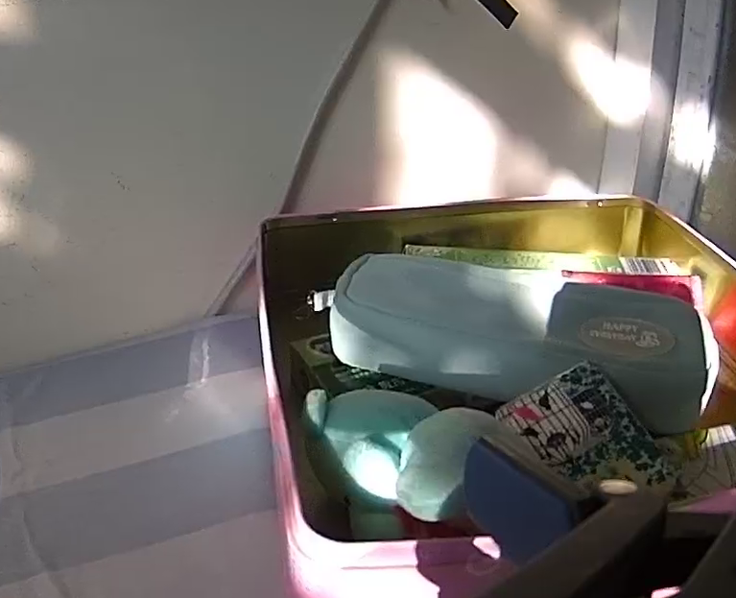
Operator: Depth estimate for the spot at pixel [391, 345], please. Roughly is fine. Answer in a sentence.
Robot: From where the picture was taken, the spot at pixel [391, 345] is about 15 inches away.
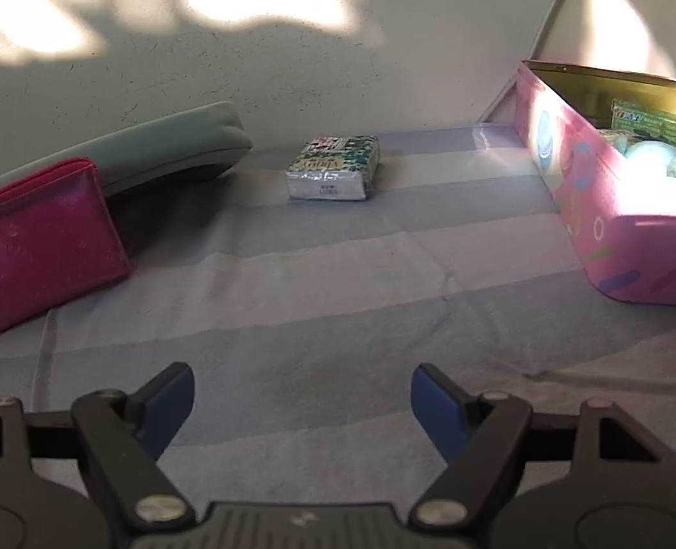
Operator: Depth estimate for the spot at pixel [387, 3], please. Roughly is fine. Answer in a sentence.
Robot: From where the picture was taken, the spot at pixel [387, 3] is about 14 inches away.
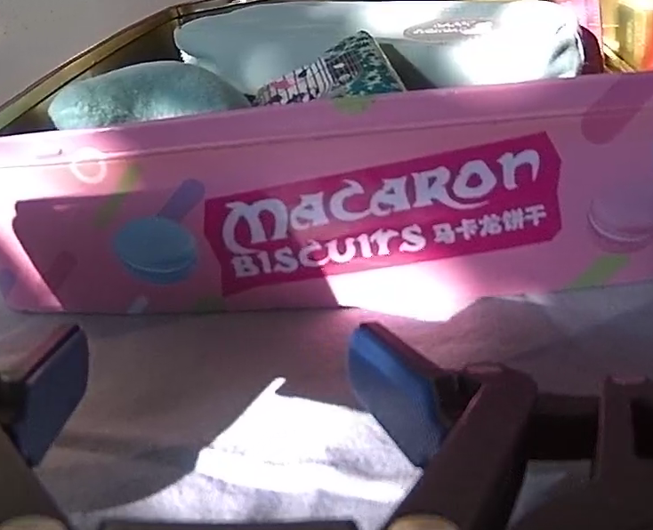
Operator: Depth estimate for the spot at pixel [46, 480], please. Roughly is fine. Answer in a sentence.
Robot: From where the picture was taken, the spot at pixel [46, 480] is about 6 inches away.
